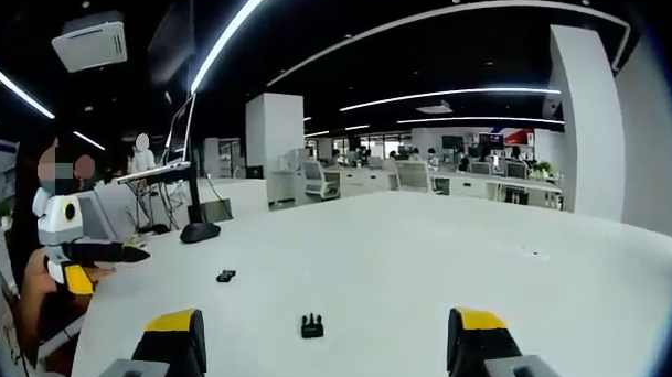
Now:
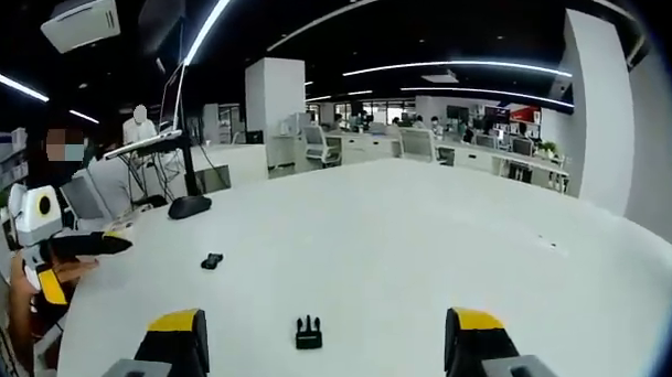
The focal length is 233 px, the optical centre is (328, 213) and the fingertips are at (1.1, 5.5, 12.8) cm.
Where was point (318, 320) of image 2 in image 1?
[320, 316]
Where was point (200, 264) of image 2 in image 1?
[215, 278]
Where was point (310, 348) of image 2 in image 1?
[313, 337]
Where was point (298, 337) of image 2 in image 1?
[303, 330]
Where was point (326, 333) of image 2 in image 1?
[328, 329]
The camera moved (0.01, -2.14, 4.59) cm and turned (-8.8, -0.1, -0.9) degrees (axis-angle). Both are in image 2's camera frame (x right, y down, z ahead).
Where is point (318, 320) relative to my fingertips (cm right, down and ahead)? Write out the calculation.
Same point in image 1: (320, 316)
Lens distortion: small
Corrected for the turn = (320, 316) rotated by (8.8, 0.1, 0.9) degrees = (320, 276)
Disparity in y = 276 − 320 = -44 px
Pixels from centre = 276 − 213 = 63 px
Depth = (focal length × move down − pixels from centre × move ahead) / disparity = (233 × (-2.14) − 63 × 4.59) / (-44) = (-498.62 − 289.17) / (-44) = -787.79 / (-44) = 17.9 cm
Right of the camera ≈ -0.8 cm
Down from the camera ≈ 8.9 cm
From the fingertips = (right, down, depth) − fingertips = (-0.8, 8.9, 17.9) − (1.1, 5.5, 12.8) = (-1.9, 3.4, 5.1) cm
Between the fingers? no
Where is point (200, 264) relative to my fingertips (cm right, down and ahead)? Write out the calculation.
Same point in image 1: (215, 278)
Lens distortion: too large to triangulate
Depth ≈ 26.9 cm
Right of the camera ≈ -16.9 cm
Down from the camera ≈ 6.7 cm
From the fingertips = (right, down, depth) − fingertips = (-16.9, 6.7, 26.9) − (1.1, 5.5, 12.8) = (-18.0, 1.2, 14.1) cm
Between the fingers? no
